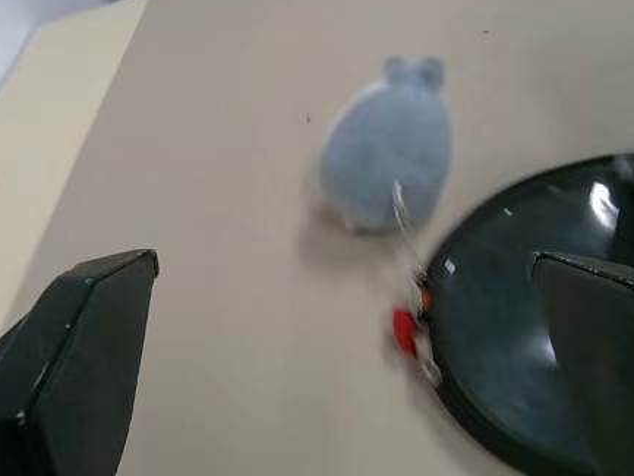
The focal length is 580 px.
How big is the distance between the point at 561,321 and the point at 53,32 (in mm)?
872

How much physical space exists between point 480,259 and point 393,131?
87mm

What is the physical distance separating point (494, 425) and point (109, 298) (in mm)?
215

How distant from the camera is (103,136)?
0.579 metres

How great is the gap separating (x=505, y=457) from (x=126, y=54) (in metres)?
0.615

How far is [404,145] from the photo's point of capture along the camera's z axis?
0.326m

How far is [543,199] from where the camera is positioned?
307 mm

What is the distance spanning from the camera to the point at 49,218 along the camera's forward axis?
0.524 meters

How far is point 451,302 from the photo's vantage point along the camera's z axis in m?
0.290

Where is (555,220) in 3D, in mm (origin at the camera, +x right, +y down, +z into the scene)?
(122, -9, 298)

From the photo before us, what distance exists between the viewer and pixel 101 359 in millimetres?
74

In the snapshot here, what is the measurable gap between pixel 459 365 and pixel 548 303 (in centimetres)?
17.6

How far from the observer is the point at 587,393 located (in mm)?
88

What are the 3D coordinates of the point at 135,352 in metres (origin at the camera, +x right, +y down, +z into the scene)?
(-0.028, 0.018, 0.090)

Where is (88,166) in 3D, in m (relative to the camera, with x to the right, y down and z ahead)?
(-0.222, -0.070, 0.552)

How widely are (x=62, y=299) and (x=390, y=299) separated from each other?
0.257m

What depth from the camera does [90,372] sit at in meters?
0.070

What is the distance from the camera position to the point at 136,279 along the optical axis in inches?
3.63
